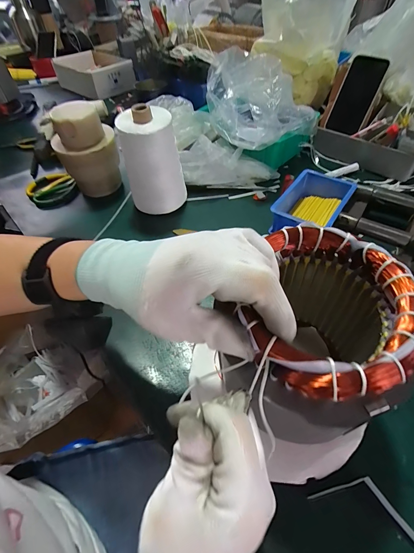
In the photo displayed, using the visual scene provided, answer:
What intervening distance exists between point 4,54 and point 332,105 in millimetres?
1227

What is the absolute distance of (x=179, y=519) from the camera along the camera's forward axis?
0.476 ft

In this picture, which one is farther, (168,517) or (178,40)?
(178,40)

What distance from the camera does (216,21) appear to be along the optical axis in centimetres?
98.0

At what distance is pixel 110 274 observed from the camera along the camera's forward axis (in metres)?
0.208

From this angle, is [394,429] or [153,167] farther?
[153,167]

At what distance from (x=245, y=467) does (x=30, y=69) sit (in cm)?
146.4

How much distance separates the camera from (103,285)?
0.685 feet

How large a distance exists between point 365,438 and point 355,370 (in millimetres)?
178

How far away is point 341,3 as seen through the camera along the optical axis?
556 millimetres

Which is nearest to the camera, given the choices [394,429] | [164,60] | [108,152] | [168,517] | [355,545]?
[168,517]

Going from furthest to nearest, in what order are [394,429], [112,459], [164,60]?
1. [164,60]
2. [112,459]
3. [394,429]

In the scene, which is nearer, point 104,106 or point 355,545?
point 355,545

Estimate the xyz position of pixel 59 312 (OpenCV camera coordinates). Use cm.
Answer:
(-13.6, 3.3, 25.5)

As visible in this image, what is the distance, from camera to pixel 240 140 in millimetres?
539

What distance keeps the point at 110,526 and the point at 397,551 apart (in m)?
0.362

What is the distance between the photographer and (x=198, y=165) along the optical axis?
53.9cm

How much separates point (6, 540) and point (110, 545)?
0.870ft

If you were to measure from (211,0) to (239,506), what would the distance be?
5.202 feet

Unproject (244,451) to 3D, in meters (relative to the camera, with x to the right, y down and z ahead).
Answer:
(0.020, 0.093, 0.147)

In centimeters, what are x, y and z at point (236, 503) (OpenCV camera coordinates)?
(1.5, 11.6, 14.1)

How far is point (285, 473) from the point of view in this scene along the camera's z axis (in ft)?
0.856

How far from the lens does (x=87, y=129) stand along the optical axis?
19.19 inches
